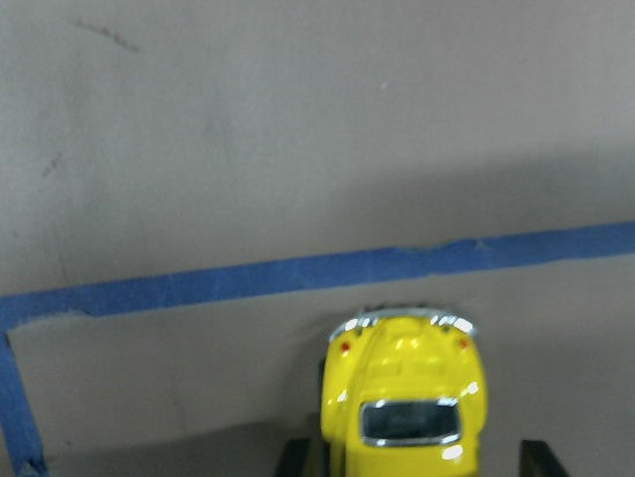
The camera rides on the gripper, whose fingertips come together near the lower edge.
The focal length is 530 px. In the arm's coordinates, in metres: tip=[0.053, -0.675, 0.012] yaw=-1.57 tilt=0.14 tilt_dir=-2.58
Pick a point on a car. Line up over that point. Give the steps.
Car: at (404, 392)
Going straight down, the gripper lands at: (413, 467)
Gap right in the image ~ -0.004 m
Gap up in the image ~ 0.029 m
Image right, in the arm's axes = (cos(yaw), sin(yaw)) = (cos(-1.57), sin(-1.57)) = (0.001, -1.000)
Image up, in the arm's axes = (-sin(yaw), cos(yaw)) = (1.000, 0.001)
Move = gap right * image right + gap up * image up = -0.004 * (0.001, -1.000) + 0.029 * (1.000, 0.001) = (0.029, 0.004) m
Target = tip + move = (0.053, -0.675) + (0.029, 0.004) = (0.082, -0.671) m
Distance to move = sqrt(0.029**2 + 0.004**2) = 0.029 m
Lined up to begin with (within 0.02 m)? 0.029 >= 0.02, so no
